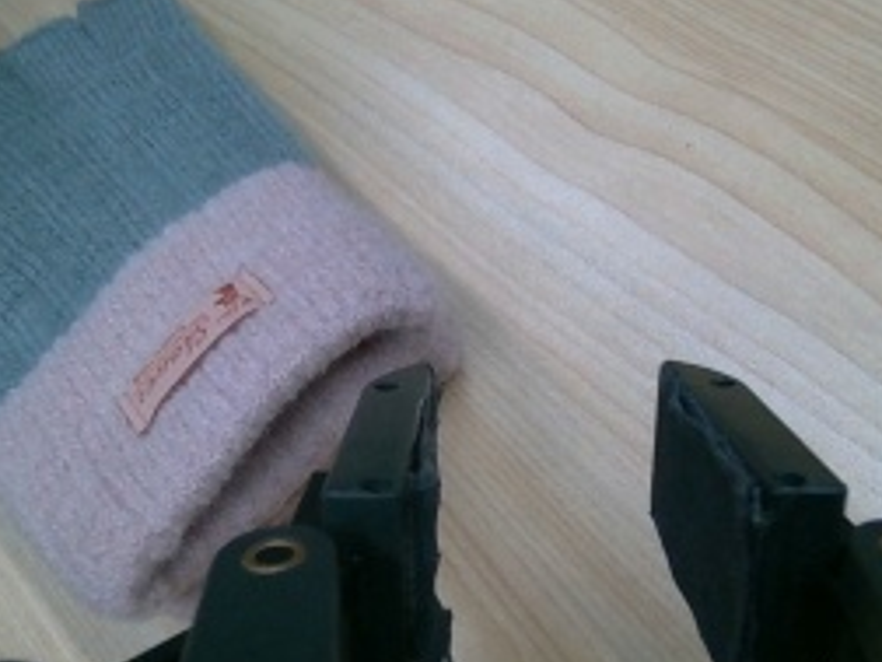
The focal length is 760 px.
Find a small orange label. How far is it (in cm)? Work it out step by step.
Position in the image: (243, 295)
Endpoints: (127, 412), (254, 282)
Apparent size = √((254 - 127)² + (412 - 282)²) = 182 px
Physical size ≈ 3.1 cm
Distance = focal length · physical size / apparent size = 760 · 3.1 / 182 = 12.9 cm
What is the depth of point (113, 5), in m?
0.21
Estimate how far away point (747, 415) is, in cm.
8.3
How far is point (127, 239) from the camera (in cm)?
16.7
